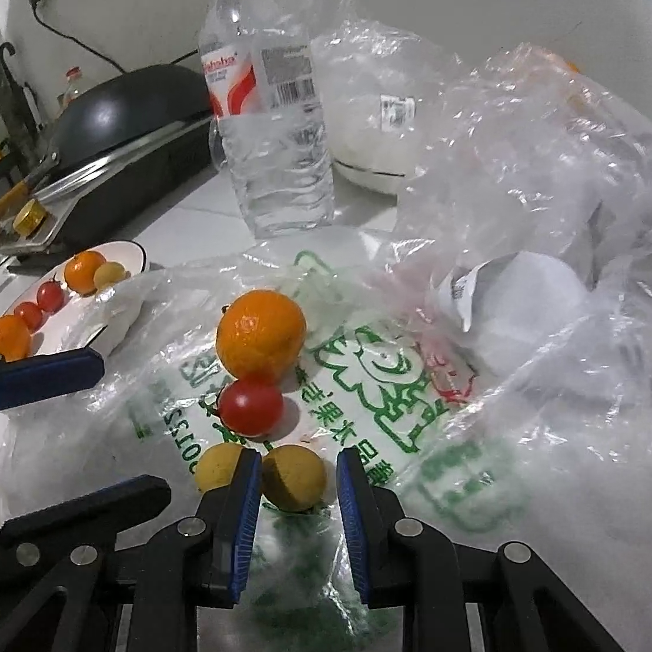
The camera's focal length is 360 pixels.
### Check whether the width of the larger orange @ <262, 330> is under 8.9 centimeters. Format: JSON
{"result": true}

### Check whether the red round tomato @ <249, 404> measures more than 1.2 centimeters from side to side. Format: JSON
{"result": true}

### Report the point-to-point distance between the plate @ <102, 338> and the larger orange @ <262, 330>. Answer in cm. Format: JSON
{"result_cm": 8.8}

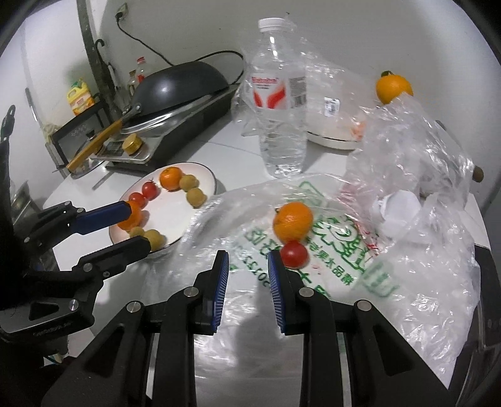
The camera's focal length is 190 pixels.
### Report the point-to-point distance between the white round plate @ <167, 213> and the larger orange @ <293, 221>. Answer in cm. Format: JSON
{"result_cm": 18.0}

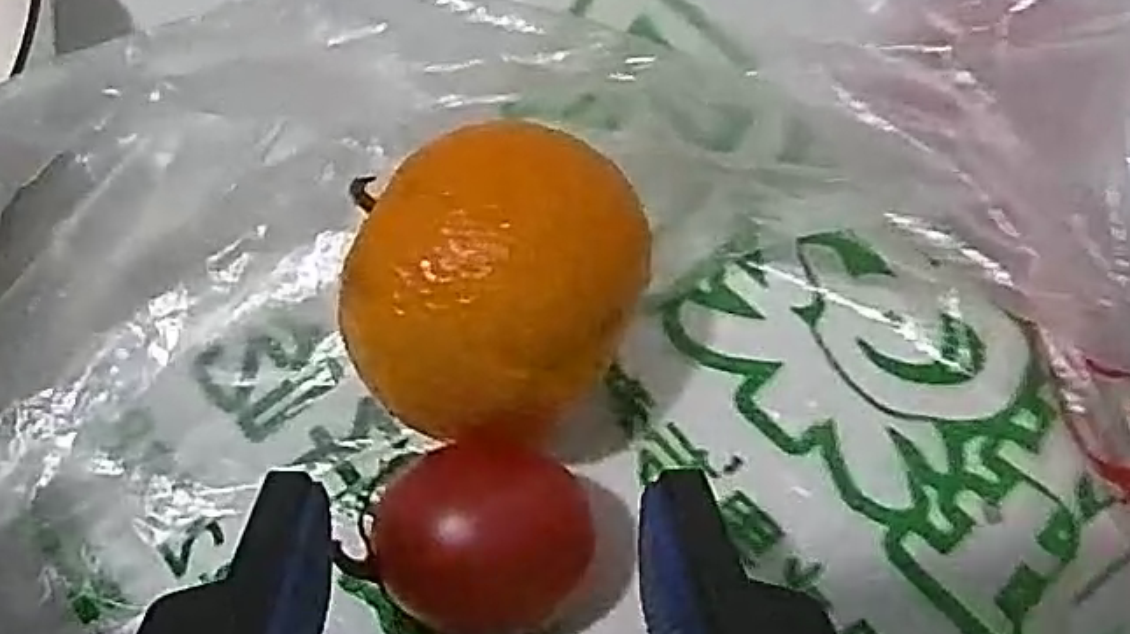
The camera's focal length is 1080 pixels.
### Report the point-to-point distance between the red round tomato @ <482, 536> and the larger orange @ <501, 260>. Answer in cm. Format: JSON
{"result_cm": 3.4}

